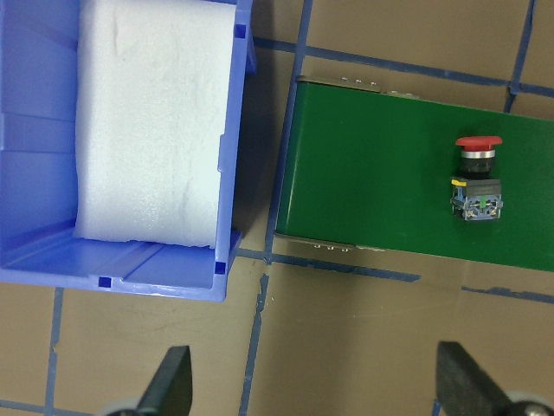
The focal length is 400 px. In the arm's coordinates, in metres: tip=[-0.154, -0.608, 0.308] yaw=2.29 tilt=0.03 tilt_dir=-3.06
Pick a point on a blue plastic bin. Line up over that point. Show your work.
Blue plastic bin: pixel (41, 253)
Going straight down, the gripper lands at: (286, 235)
Error right in the picture ≈ -0.237 m
Error up in the picture ≈ 0.003 m
Picture right, in the arm's axes = (cos(yaw), sin(yaw)) = (cos(2.29), sin(2.29)) = (-0.659, 0.752)
Picture up, in the arm's axes = (-sin(yaw), cos(yaw)) = (-0.752, -0.659)
Move = error right × picture right + error up × picture up = -0.237 × (-0.659, 0.752) + 0.003 × (-0.752, -0.659) = (0.154, -0.180) m
Goal = tip + move = (-0.154, -0.608) + (0.154, -0.180) = (0.000, -0.788) m
Length of the move = √(0.154² + (-0.180)²) = 0.237 m
Lined up before moving (within 0.02 m)? 0.237 ≥ 0.02, so no
